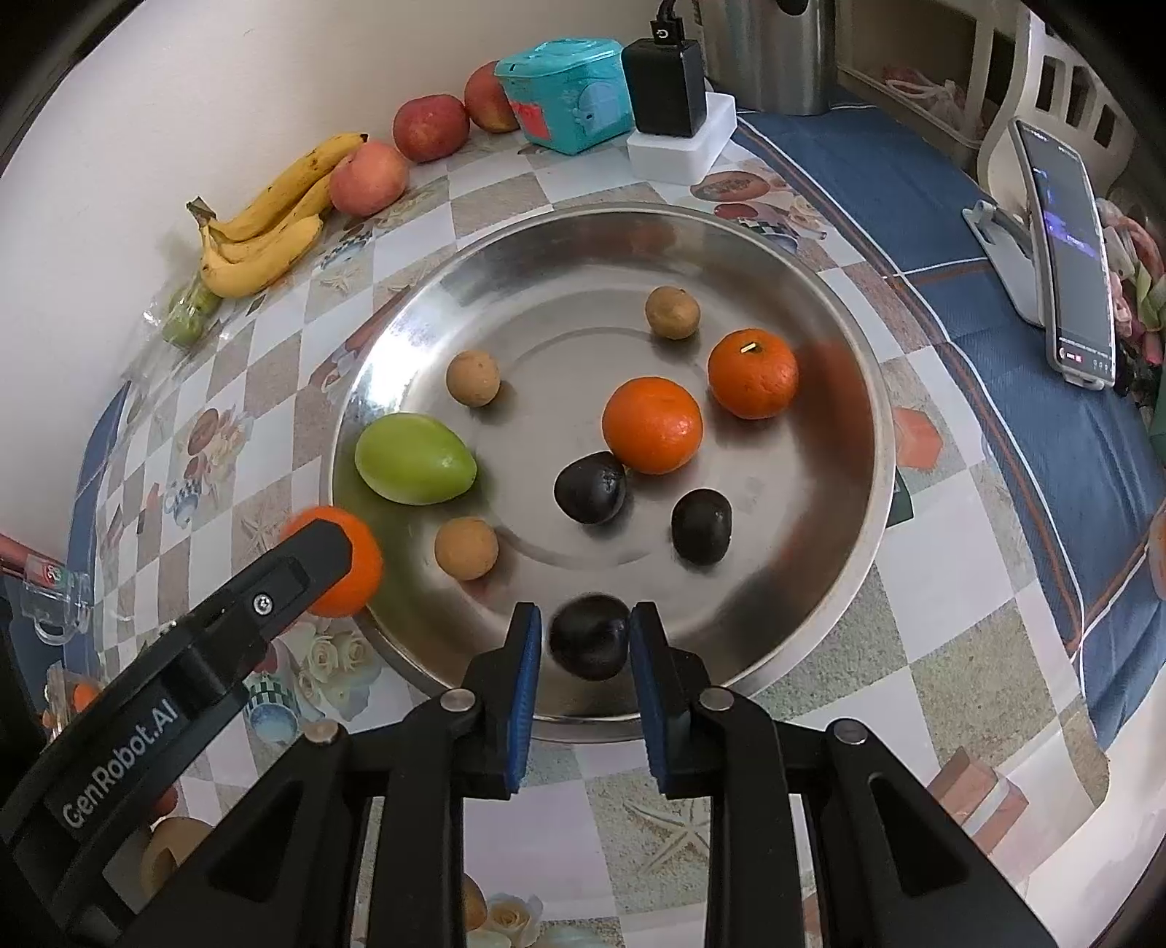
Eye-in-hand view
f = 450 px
Looking at the round steel tray and the green fruit at pixel (410,459), the camera sits closer to the green fruit.
Looking at the teal box at pixel (573,117) and the dark round fruit at pixel (702,515), the camera sits closer to the dark round fruit.
The real width of the dark round fruit at pixel (702,515) is roughly 21 millimetres.
The distance separating the green fruit at pixel (410,459) and the round steel tray at pixel (548,294) is roughly 114 millimetres.
